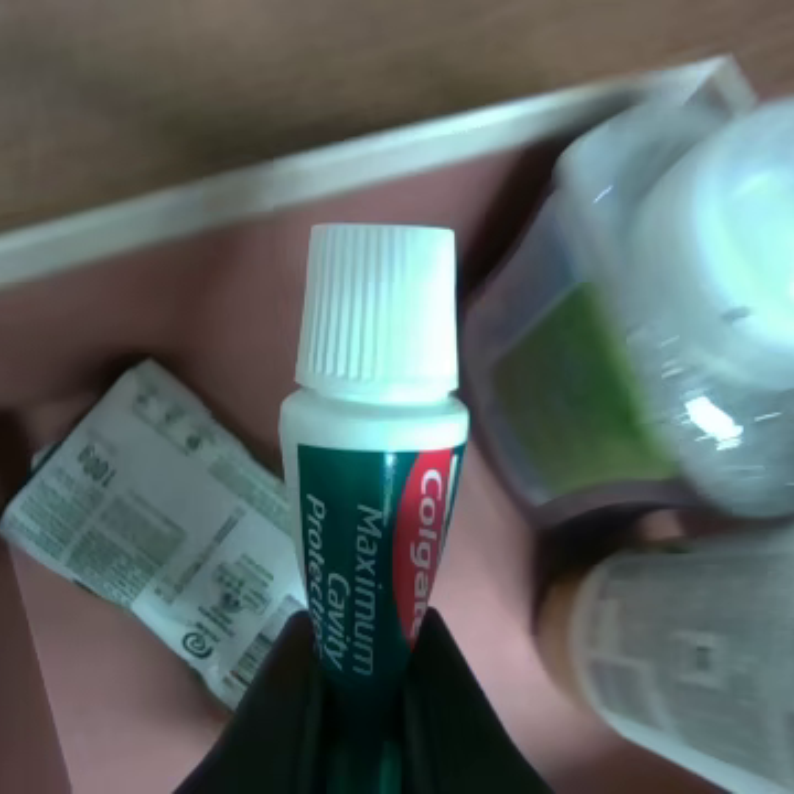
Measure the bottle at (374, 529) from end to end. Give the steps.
Actual size: about 5.3 cm
Opposite edges: (374, 226), (374, 728)
Apparent size = 728 - 226 = 502 px
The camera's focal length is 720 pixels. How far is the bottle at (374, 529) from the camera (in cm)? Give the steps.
Distance = focal length * actual size / apparent size = 720 * 5.3 / 502 = 7.6 cm
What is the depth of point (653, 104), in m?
0.133
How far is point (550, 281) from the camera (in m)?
0.142
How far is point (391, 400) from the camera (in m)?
0.073
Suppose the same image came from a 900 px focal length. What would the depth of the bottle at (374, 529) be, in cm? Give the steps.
Distance = focal length * actual size / apparent size = 900 * 5.3 / 502 = 9.5 cm
